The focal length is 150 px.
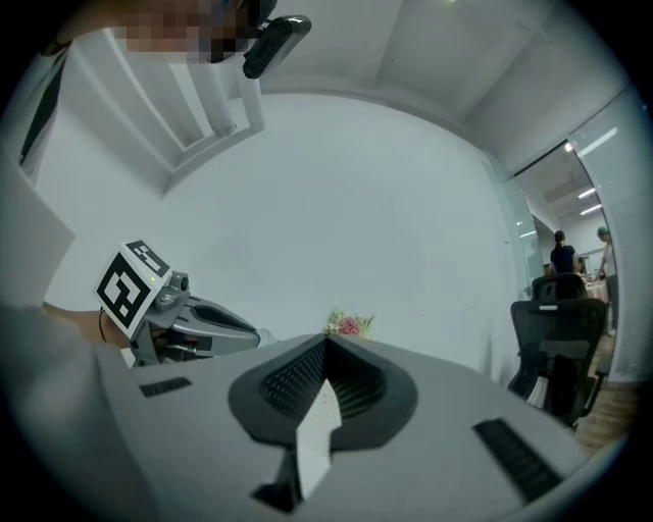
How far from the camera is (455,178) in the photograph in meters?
0.78

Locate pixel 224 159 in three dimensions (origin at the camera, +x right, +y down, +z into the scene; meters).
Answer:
(-0.485, -0.462, 0.578)

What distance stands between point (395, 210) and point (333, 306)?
48.9cm

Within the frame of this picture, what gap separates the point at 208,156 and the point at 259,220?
1.635 ft

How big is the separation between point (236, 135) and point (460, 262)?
1344 mm

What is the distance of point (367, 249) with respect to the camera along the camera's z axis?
0.58m

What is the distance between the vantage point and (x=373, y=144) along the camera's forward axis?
716 millimetres

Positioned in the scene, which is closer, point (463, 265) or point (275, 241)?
point (275, 241)

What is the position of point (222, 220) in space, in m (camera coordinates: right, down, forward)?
(-0.406, -0.141, 0.525)

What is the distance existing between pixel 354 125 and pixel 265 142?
0.51 m

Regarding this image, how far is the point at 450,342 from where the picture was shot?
1.816 feet

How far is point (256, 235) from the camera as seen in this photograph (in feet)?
1.75

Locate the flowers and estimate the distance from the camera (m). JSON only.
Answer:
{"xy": [348, 324], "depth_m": 0.385}

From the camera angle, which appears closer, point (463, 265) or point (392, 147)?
point (463, 265)

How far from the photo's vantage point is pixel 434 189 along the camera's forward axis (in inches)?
28.14

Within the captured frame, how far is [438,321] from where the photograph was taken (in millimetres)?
565

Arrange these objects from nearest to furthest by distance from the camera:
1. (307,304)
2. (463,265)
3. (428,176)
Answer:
(307,304), (463,265), (428,176)

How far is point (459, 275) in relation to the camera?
2.060ft
